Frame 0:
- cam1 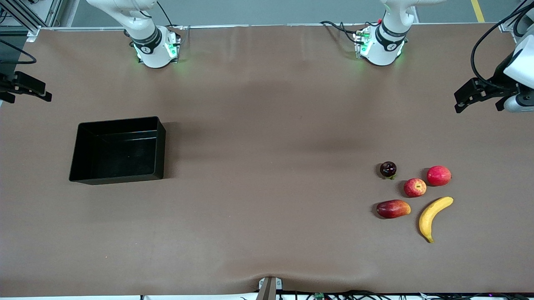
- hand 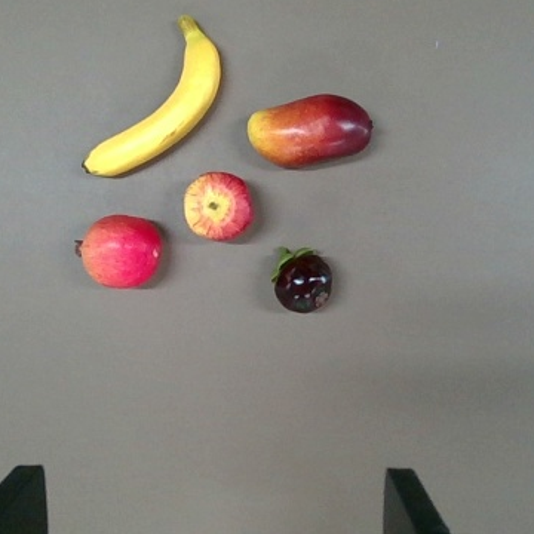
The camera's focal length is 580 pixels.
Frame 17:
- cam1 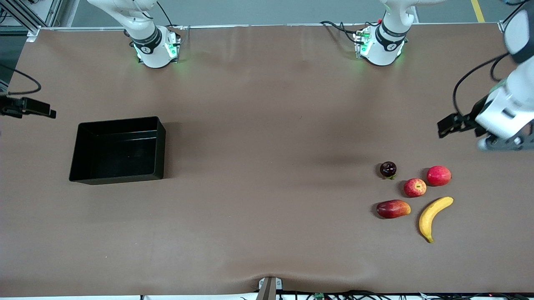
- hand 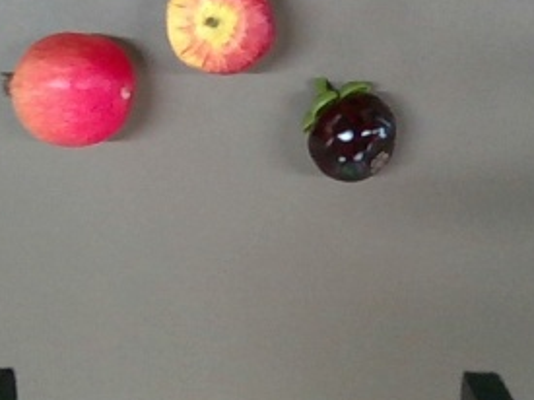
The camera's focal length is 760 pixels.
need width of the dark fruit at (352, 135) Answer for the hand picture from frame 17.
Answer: 57 mm
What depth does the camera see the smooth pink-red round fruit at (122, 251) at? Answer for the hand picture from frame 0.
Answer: 564 mm
